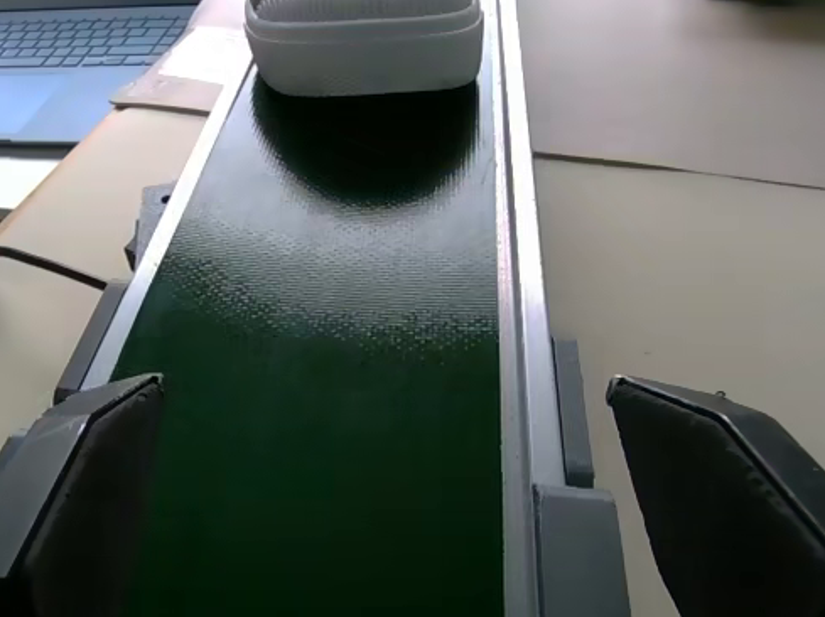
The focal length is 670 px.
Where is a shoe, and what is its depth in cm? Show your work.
Position in the image: (361, 17)
Edge pixels: (245, 28), (481, 28)
Size in pixels = 481 - 245 = 236 px
True size ≈ 7.4 cm
Distance from the camera = focal length · true size / size in pixels = 670 · 7.4 / 236 = 21.0 cm
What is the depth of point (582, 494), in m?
0.113
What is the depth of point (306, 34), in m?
0.206
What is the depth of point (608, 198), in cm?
26.6
